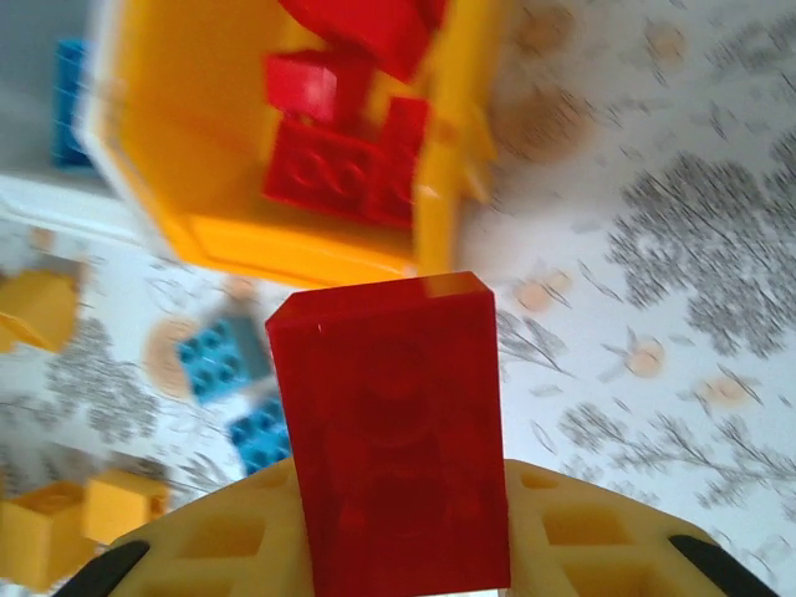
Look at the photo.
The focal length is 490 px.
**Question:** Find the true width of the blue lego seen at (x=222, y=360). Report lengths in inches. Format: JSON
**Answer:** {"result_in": 1.4}

